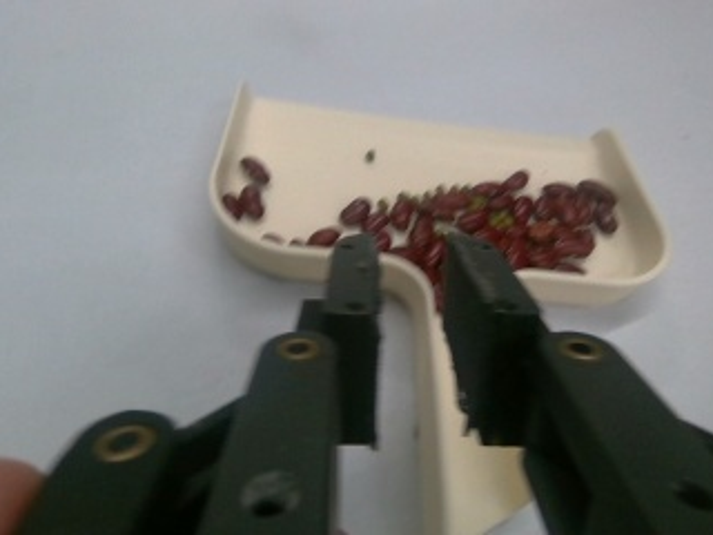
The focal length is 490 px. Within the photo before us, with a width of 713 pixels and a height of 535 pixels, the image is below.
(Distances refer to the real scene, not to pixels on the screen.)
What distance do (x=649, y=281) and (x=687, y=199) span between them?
67mm

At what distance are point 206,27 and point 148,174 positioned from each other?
12.3cm

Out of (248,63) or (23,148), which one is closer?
(23,148)

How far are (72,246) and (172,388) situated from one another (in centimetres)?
6.7

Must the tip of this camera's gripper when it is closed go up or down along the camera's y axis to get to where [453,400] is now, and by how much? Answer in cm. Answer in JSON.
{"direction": "down", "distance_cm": 3.7}

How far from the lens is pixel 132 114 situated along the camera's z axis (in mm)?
216

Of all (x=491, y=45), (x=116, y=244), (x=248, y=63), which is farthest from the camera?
(x=491, y=45)

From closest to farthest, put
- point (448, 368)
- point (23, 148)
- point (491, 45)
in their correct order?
point (448, 368), point (23, 148), point (491, 45)

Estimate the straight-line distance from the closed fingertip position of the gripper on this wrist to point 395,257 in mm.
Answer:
69

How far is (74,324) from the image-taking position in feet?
0.50

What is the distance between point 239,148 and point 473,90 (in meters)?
0.14

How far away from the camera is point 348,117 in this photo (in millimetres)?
235

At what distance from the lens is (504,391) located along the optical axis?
0.08 metres

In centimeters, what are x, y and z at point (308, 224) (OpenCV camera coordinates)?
(-1.9, -1.7, 18.9)

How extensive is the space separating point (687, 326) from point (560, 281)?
5.9 cm

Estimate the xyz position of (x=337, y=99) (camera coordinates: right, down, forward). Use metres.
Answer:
(-0.010, -0.085, 0.244)

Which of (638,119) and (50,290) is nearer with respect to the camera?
(50,290)

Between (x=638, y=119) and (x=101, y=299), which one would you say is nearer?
(x=101, y=299)

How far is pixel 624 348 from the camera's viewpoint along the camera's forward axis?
0.17 metres

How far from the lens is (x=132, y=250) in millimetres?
171

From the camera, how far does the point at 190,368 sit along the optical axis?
0.15 metres

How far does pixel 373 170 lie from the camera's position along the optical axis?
0.21 meters

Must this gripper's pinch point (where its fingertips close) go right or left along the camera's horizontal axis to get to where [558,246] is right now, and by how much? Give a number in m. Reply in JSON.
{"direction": "right", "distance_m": 0.070}

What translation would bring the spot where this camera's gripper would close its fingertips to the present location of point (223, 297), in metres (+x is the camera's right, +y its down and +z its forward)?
(-0.056, 0.008, 0.054)

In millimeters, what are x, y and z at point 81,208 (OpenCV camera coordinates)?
(-102, -22, 180)

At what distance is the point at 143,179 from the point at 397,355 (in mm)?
122

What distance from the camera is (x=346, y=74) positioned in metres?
0.26
